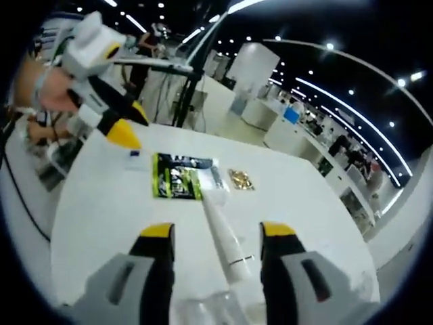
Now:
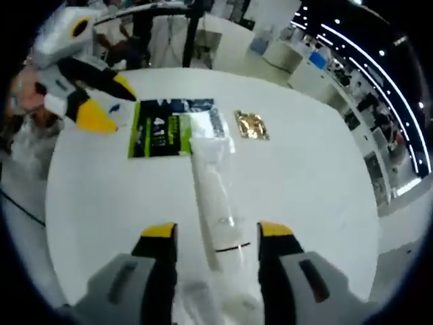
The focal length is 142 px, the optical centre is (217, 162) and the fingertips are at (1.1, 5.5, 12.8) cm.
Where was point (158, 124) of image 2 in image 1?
[175, 174]
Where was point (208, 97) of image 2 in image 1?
[209, 157]
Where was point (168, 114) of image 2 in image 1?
[181, 168]
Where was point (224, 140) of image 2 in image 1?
[224, 190]
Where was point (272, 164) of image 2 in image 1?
[259, 207]
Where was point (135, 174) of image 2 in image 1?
[159, 210]
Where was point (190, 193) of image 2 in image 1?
[204, 227]
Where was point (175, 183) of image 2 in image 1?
[193, 218]
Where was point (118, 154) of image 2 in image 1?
[141, 191]
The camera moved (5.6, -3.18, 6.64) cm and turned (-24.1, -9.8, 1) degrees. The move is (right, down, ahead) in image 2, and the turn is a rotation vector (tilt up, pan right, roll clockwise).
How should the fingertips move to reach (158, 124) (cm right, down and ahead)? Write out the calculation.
In image 1: (175, 174)
Lens distortion: too large to triangulate
Depth by eye ≈ 20.9 cm
Right of the camera ≈ -9.4 cm
Down from the camera ≈ -6.1 cm
From the fingertips = (right, down, depth) − fingertips = (-9.4, -6.1, 20.9) − (1.1, 5.5, 12.8) = (-10.5, -11.6, 8.1) cm
Between the fingers? no
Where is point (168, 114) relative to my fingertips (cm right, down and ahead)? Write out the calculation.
In image 1: (181, 168)
Lens distortion: too large to triangulate
Depth by eye ≈ 22.3 cm
Right of the camera ≈ -8.4 cm
Down from the camera ≈ -8.1 cm
From the fingertips = (right, down, depth) − fingertips = (-8.4, -8.1, 22.3) − (1.1, 5.5, 12.8) = (-9.5, -13.6, 9.5) cm
Between the fingers? no
